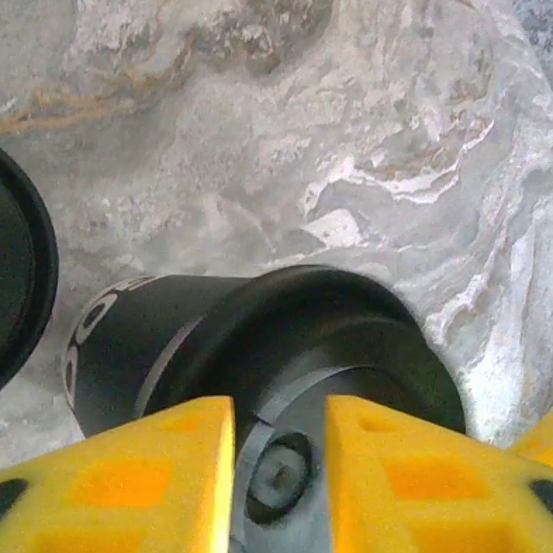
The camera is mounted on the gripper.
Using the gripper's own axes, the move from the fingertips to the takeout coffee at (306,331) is 0.6 centimetres right, 0.2 centimetres up and 2.4 centimetres forward.
